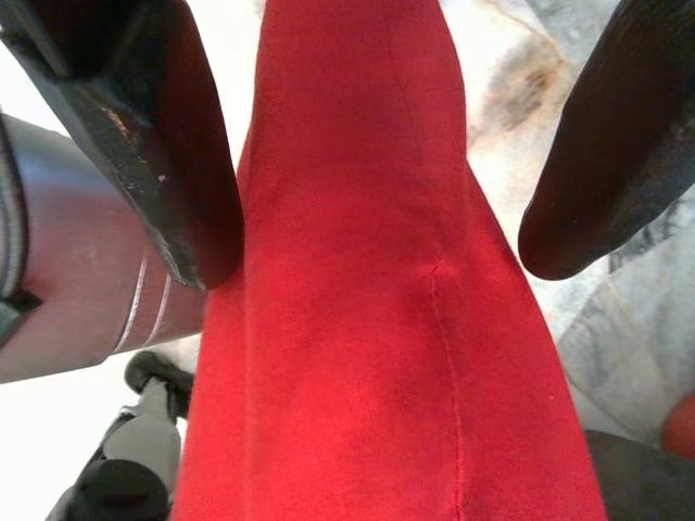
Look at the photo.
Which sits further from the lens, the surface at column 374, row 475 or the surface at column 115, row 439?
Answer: the surface at column 115, row 439
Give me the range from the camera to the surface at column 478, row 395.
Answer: 0.074 metres
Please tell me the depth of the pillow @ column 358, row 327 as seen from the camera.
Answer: 0.072 metres
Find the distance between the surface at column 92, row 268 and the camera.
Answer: 0.144 metres
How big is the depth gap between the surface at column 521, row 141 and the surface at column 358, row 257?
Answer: 0.599 metres
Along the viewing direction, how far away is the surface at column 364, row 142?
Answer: 0.089 metres
